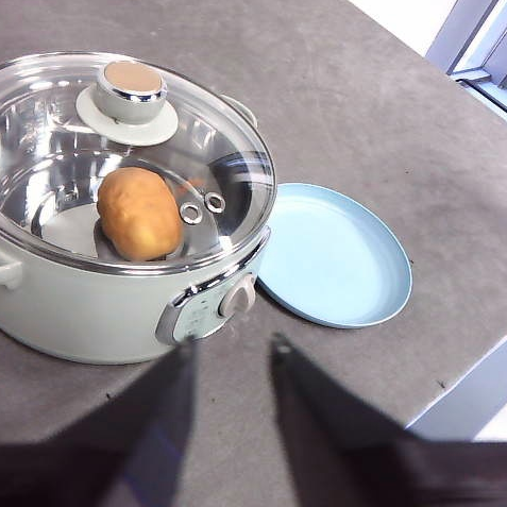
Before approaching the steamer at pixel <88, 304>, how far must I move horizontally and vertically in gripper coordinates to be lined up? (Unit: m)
Left: 0.09 meters, down: 0.07 meters.
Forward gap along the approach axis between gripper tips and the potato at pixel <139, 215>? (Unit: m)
Approximately 0.24 meters.
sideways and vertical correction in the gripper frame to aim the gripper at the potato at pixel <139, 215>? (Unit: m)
Left: 0.07 meters, down: 0.03 meters.
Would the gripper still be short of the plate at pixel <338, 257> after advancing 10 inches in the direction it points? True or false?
True.
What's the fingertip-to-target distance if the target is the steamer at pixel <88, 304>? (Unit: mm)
Approximately 198 millimeters.
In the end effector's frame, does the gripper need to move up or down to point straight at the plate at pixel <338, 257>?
Down.
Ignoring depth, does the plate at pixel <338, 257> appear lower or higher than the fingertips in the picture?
Higher.
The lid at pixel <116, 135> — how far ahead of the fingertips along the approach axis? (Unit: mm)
Approximately 216 millimeters.
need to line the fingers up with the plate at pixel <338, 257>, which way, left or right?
Right.
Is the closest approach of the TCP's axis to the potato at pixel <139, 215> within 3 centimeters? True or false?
False.
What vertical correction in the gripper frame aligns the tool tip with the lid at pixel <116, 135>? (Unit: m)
Up: 0.03 meters.
